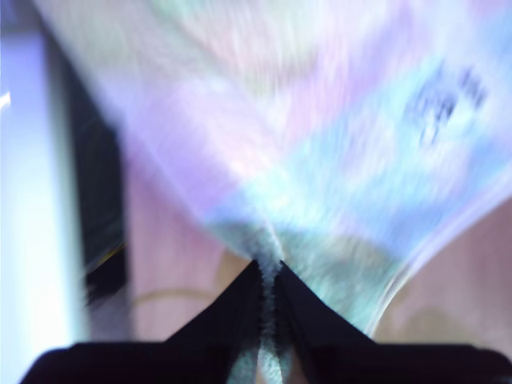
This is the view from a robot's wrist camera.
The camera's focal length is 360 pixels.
Input: Say the depth of the tea towel @ (320,184). Answer in meters. Number only.
Output: 0.166
Input: Say the depth of point (117,104). Answer in meters. Number only.
Output: 0.165
Input: Say the depth of point (288,96). Answer in meters. Number only.
Output: 0.165
